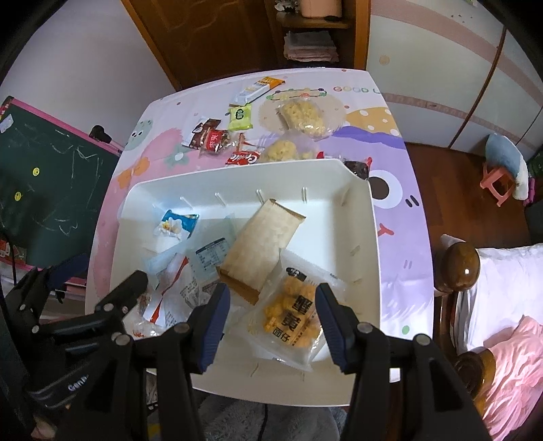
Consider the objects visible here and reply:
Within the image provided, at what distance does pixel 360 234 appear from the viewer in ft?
0.709

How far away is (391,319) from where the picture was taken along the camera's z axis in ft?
0.723

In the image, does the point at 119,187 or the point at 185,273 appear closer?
the point at 185,273

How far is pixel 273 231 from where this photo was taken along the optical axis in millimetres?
260

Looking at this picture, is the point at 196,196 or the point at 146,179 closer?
the point at 196,196

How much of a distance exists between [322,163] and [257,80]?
1.228ft

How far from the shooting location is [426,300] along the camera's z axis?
0.217 meters

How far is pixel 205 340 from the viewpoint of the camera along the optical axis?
0.075 meters

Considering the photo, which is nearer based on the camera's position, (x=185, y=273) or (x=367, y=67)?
(x=185, y=273)

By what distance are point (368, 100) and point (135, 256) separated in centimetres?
52.0

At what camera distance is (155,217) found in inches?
11.97

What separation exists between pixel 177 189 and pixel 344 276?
0.253m

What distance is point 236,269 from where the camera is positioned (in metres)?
0.238

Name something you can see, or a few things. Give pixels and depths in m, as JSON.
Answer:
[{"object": "cartoon-print table", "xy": [400, 190], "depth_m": 0.269}]

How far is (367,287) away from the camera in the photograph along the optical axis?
0.612 ft

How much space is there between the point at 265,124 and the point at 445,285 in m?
0.526

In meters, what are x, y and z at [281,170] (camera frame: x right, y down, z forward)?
(0.010, -0.071, 0.228)

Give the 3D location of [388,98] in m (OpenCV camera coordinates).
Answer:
(0.583, -0.674, 0.753)
